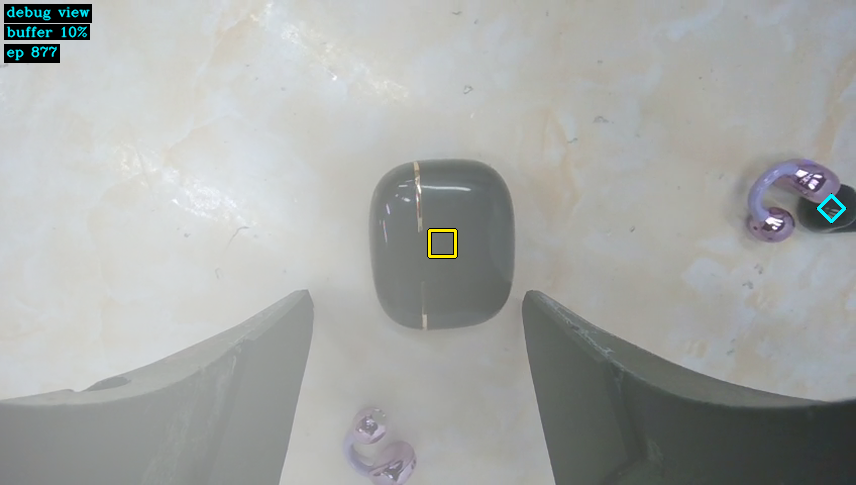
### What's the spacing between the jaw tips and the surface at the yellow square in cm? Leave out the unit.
3.1

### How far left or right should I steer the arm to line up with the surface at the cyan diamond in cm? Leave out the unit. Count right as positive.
+14.4

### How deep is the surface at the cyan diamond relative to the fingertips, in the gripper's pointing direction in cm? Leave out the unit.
2.5

